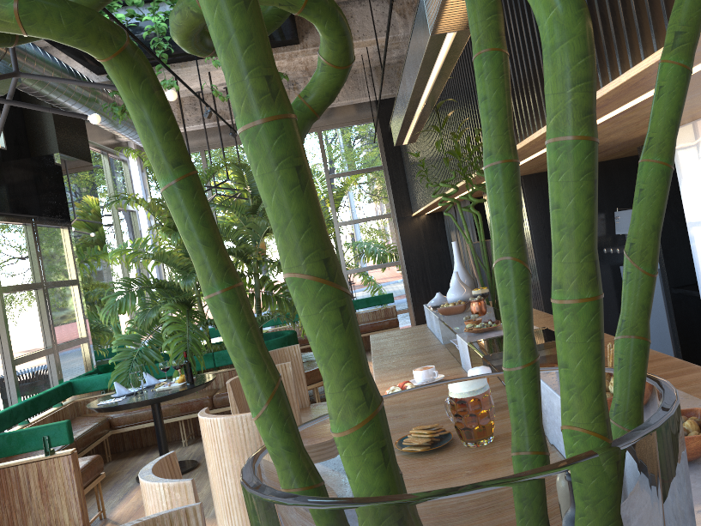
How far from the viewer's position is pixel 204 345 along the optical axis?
29.8 feet

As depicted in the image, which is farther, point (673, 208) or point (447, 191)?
point (447, 191)

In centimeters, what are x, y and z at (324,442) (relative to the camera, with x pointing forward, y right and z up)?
(42, -1, -10)

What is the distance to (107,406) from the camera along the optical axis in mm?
6699

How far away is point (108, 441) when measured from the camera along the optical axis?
855cm

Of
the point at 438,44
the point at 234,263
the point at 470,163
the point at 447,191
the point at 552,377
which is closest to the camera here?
the point at 552,377

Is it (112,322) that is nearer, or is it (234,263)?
(112,322)

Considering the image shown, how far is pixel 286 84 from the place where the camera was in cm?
1193

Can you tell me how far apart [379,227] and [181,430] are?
5.67 metres

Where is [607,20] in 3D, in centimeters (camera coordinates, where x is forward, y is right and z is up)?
(249, 87, 83)

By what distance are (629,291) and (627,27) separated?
220cm

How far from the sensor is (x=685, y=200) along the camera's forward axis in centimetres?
442

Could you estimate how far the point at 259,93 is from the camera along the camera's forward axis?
0.88ft

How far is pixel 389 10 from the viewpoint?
17.6 feet

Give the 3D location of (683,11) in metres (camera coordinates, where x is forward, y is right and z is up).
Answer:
(0.36, 0.17, 0.13)

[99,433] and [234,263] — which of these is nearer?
[99,433]

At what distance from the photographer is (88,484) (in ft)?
19.5

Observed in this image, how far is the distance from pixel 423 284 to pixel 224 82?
447 cm

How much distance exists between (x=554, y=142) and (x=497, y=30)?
0.19 m

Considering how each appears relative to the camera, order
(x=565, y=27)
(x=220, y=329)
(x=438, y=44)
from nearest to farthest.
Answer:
1. (x=565, y=27)
2. (x=220, y=329)
3. (x=438, y=44)

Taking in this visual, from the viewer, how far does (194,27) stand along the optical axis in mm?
430

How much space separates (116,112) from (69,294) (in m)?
2.09

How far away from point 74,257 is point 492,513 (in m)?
8.90
